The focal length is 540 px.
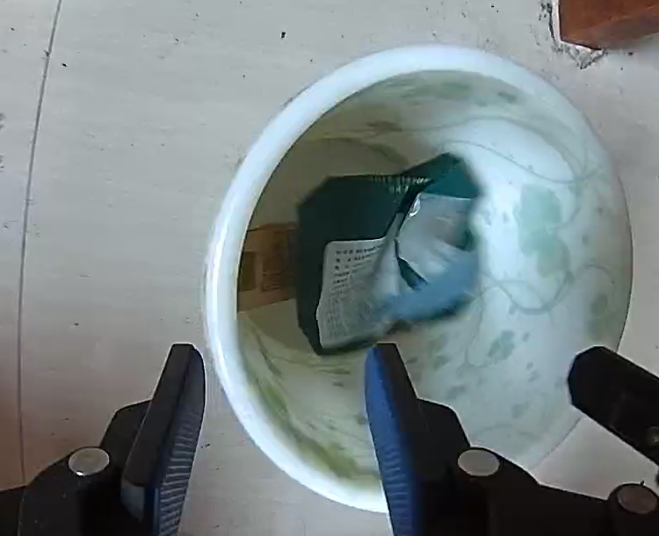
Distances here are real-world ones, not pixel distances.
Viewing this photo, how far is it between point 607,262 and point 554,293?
3.8cm

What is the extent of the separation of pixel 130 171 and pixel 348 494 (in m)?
0.238

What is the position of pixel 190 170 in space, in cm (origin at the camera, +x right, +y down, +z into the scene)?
(-8.9, -6.2, 33.3)

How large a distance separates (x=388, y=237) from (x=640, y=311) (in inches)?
12.48

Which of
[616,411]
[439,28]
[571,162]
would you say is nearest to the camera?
[616,411]

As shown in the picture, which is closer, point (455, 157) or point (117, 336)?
point (455, 157)

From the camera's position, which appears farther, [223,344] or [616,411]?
[223,344]

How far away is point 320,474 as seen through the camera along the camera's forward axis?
188 mm

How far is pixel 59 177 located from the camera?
1.021ft

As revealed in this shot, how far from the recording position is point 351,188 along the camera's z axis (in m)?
0.286

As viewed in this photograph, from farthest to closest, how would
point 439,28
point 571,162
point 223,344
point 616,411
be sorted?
point 439,28, point 571,162, point 223,344, point 616,411

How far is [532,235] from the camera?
268 millimetres

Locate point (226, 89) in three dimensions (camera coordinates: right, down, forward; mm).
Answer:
(-66, -116, 332)

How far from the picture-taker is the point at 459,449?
0.288 ft

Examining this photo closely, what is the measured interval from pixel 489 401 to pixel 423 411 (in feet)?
0.552

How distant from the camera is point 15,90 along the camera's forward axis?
29.5 cm

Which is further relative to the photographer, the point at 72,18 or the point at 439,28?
the point at 439,28

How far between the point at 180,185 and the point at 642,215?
40.3 centimetres

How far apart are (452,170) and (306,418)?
152 millimetres

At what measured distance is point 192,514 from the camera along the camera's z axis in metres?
0.365

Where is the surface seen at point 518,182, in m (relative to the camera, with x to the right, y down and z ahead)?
(0.096, -0.042, 0.258)

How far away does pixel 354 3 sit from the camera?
347 mm

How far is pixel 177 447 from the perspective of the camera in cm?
9.0
